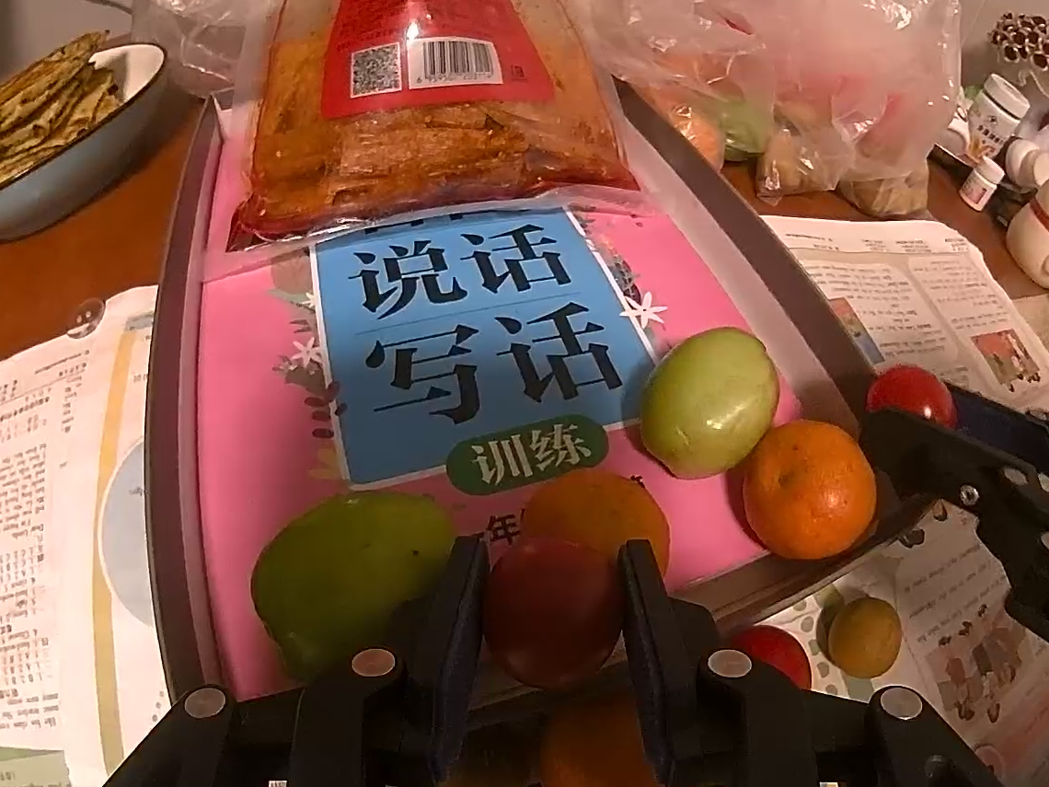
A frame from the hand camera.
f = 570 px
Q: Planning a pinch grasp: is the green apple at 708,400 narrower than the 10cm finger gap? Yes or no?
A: Yes.
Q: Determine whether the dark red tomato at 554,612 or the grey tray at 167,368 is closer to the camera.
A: The dark red tomato.
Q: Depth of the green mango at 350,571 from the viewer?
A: Roughly 10.9cm.
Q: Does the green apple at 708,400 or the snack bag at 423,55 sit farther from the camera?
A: The snack bag.
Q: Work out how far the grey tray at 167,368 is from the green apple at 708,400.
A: Roughly 16.3cm.
